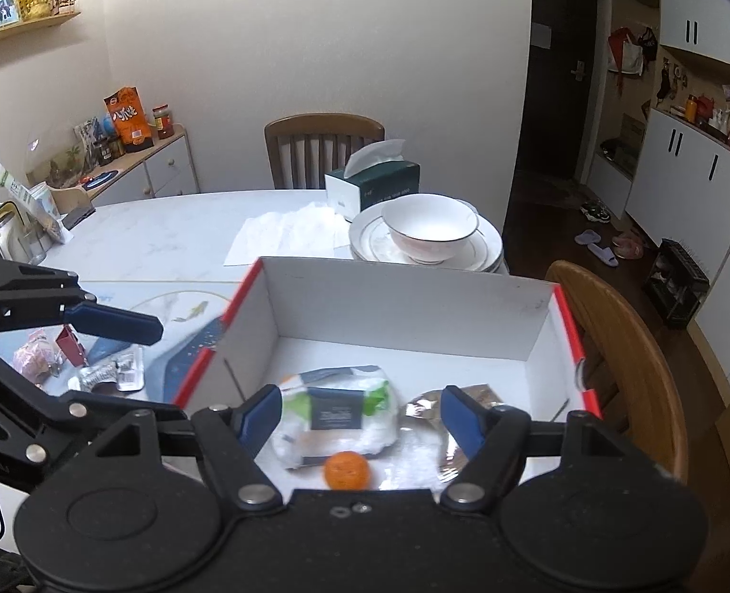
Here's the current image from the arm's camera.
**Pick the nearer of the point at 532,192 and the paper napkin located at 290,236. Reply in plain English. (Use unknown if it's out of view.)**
The paper napkin located at 290,236 is nearer.

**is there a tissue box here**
yes

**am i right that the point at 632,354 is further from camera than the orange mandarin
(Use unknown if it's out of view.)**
yes

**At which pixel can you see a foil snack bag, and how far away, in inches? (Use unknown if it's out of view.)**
425,409, 11 in

